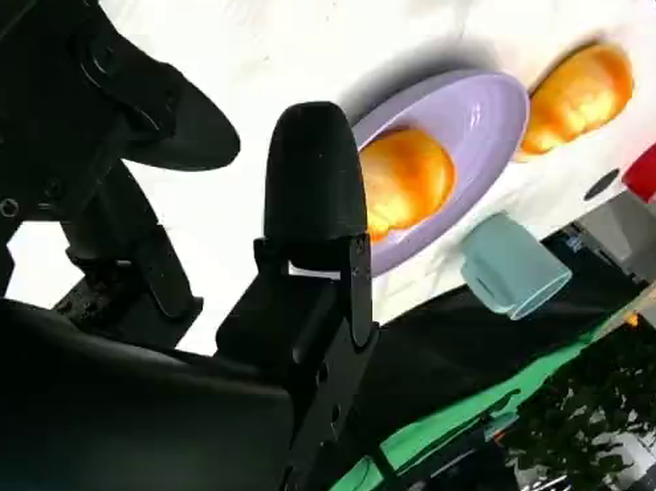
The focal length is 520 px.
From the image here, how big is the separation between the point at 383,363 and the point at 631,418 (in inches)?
143.57

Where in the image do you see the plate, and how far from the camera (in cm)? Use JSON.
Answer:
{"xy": [492, 114], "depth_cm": 36.6}

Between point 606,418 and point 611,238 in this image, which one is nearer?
point 611,238

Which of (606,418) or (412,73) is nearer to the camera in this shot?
(412,73)

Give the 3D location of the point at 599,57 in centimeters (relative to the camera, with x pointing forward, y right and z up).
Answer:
(38.1, 19.2, 13.4)

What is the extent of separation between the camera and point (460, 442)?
1335 millimetres

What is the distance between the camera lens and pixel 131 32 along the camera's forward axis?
18.7cm

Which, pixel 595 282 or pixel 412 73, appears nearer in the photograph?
pixel 412 73

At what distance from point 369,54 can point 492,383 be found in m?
0.883

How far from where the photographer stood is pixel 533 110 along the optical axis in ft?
1.304

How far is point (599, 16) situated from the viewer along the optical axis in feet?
1.233

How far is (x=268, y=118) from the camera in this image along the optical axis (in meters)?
0.262

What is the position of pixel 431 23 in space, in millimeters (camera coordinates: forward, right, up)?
(279, 54, 116)

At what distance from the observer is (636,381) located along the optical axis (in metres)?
3.644

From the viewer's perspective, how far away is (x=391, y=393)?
98.7 cm

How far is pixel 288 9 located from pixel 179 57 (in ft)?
0.166

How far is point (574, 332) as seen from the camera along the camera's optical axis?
109.0cm

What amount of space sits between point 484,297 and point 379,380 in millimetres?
501

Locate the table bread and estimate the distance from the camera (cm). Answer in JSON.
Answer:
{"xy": [581, 94], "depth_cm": 38.3}
